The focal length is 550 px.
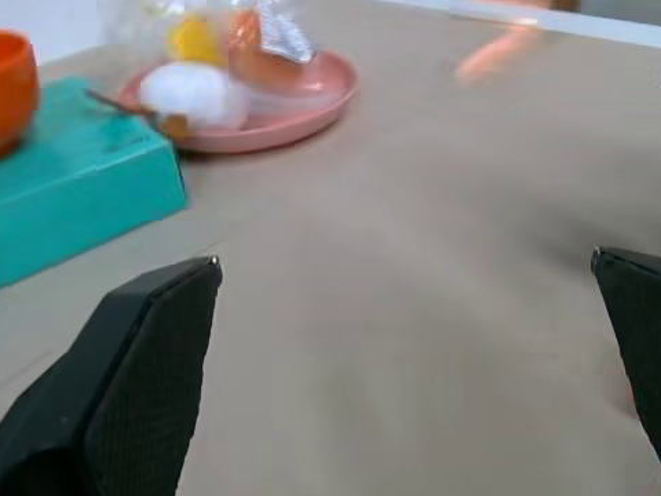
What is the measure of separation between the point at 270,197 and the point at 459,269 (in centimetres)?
13.9

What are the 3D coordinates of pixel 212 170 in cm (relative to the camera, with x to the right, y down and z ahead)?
(-8.4, -5.6, 39.4)

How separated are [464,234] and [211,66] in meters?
0.211

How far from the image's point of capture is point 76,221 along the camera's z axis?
31.5 centimetres

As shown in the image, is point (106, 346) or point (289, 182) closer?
point (106, 346)

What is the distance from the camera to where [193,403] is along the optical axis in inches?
3.44

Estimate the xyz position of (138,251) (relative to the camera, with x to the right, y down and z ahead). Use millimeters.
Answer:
(-112, 2, 325)

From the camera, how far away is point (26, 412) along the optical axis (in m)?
0.061

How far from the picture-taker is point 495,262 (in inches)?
11.07

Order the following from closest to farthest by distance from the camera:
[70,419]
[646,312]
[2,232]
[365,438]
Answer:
[70,419], [646,312], [365,438], [2,232]

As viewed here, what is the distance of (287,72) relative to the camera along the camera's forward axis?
40.6 cm

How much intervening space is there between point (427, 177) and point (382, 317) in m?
0.133

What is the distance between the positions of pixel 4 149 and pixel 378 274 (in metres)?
0.228

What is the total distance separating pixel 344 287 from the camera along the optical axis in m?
0.279

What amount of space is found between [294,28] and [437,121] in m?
0.130

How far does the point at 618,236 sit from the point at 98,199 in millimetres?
293

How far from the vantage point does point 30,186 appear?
0.298m

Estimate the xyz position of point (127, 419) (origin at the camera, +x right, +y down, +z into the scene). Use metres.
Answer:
(-0.024, 0.020, 0.065)

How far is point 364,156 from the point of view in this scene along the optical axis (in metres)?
0.390

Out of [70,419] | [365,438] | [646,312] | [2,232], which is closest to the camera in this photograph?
[70,419]

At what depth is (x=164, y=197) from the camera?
34.2cm

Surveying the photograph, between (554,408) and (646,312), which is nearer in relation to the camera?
(646,312)

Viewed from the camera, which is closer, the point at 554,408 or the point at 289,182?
the point at 554,408
